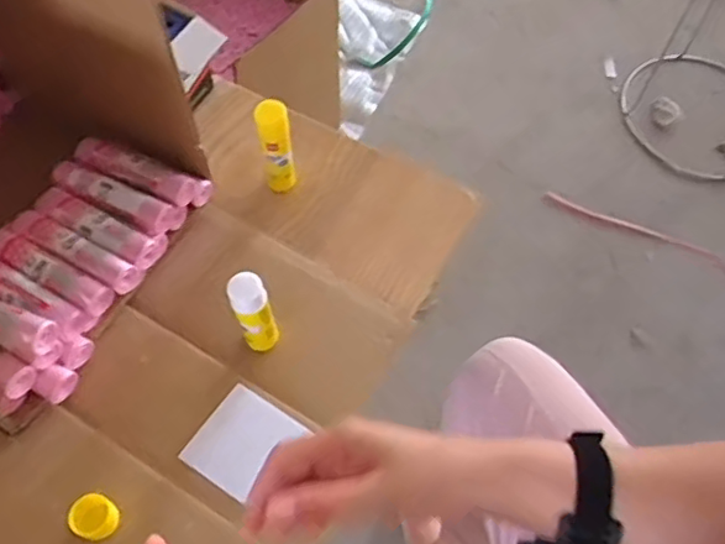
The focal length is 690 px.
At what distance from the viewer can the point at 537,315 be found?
1178 millimetres

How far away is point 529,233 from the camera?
1256mm

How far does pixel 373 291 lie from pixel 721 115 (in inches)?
43.52

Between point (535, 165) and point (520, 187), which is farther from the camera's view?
point (535, 165)

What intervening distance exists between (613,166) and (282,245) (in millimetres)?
982

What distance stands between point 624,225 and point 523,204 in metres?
0.212

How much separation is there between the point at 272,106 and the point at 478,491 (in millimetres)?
422

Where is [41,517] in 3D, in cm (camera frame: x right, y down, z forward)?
(-26.4, 20.2, 59.9)

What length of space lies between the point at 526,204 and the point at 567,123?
1.061 feet

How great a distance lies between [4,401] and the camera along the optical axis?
1.984 feet

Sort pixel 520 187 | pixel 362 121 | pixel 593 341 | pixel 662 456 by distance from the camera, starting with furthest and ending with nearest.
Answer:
pixel 362 121
pixel 520 187
pixel 593 341
pixel 662 456

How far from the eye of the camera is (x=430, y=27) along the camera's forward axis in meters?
1.564

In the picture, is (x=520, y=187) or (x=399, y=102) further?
(x=399, y=102)

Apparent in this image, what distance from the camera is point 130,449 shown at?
0.622 metres

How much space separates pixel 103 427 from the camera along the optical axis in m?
0.636

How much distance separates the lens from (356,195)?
0.757 meters

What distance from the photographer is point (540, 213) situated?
1.289 meters

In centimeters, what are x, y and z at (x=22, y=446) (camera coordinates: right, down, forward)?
(-29.3, 15.1, 63.0)

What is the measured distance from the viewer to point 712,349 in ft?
3.847

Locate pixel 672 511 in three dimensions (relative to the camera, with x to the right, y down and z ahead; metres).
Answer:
(0.180, 0.139, 0.395)

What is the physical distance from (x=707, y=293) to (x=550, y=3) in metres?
0.840

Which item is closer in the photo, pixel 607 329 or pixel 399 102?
pixel 607 329

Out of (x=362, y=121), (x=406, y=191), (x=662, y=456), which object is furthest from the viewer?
(x=362, y=121)
